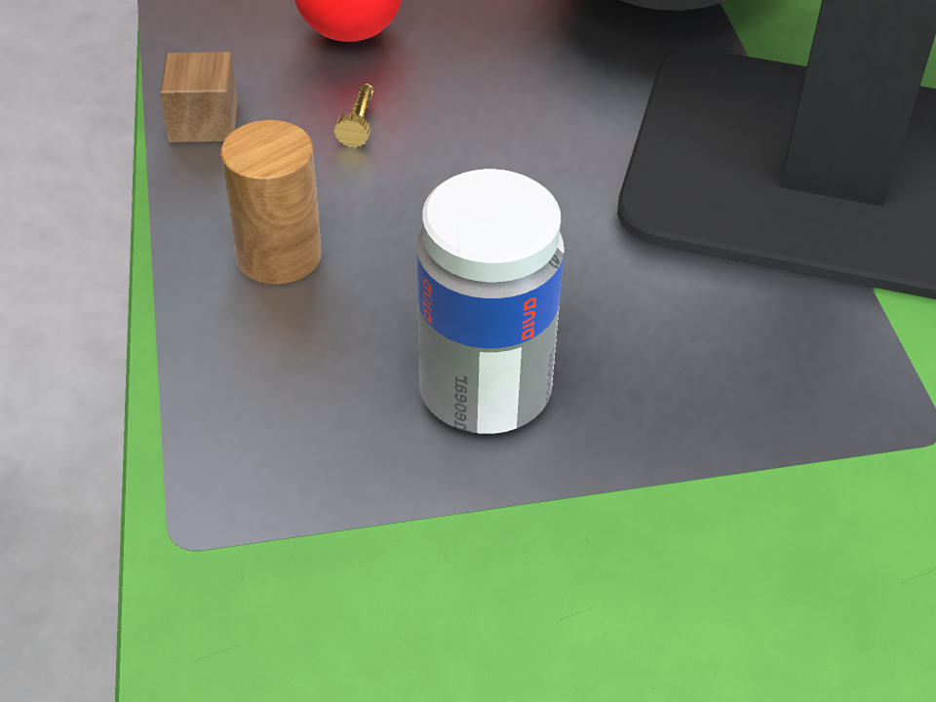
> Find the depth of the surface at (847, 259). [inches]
28.9 in
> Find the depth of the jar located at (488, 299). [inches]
23.4 in
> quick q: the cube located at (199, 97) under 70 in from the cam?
Yep
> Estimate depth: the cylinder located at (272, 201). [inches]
27.1 in
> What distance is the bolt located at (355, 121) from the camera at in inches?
31.2 in
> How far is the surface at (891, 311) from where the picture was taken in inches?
28.5 in
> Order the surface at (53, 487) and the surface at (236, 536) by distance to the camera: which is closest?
The surface at (236, 536)
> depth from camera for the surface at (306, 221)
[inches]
27.9 in
